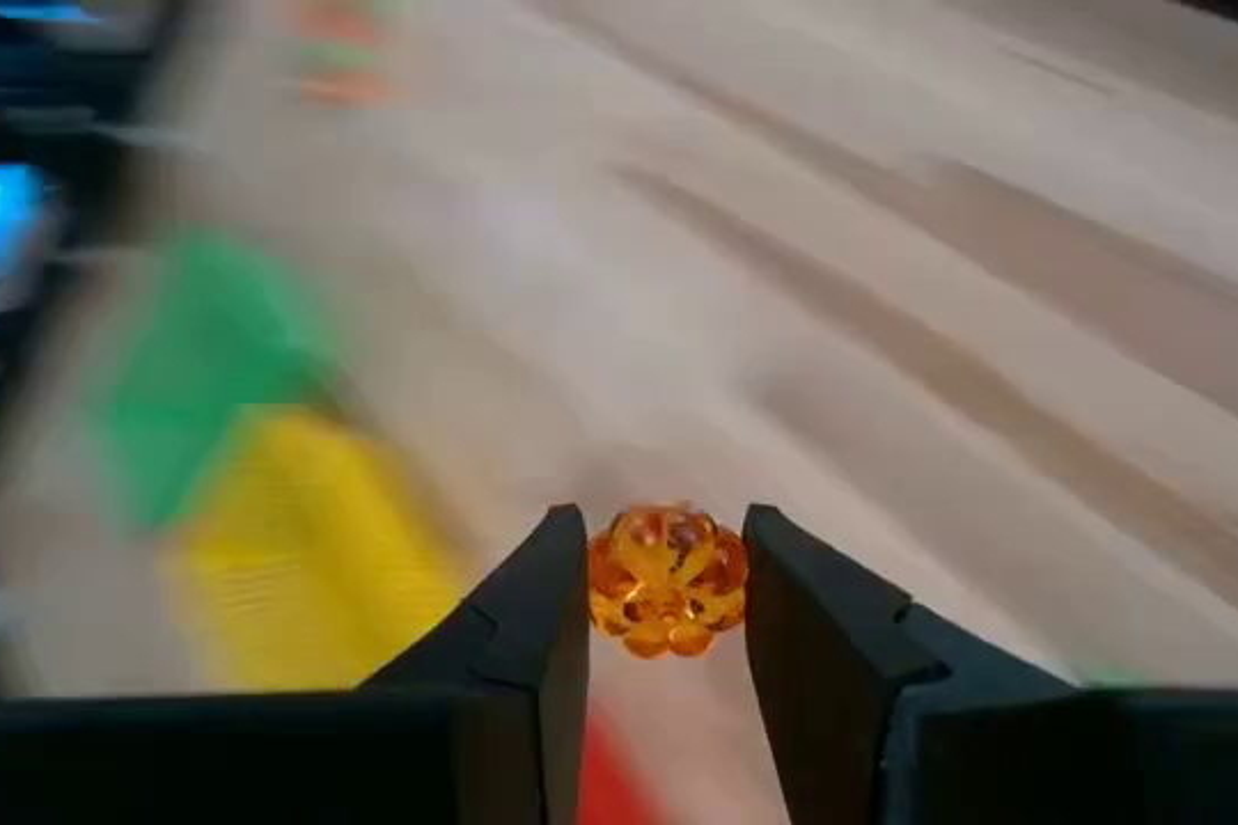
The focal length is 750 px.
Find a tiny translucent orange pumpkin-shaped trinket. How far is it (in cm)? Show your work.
Position in the image: (668, 560)
Edge pixels: (668, 507), (668, 649)
Span in the image = 649 - 507 = 142 px
Physical span ~ 2.0 cm
Distance = focal length * physical span / span in the image = 750 * 2.0 / 142 = 10.6 cm
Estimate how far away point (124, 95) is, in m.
0.555
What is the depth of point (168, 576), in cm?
48.4
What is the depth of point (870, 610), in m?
0.073
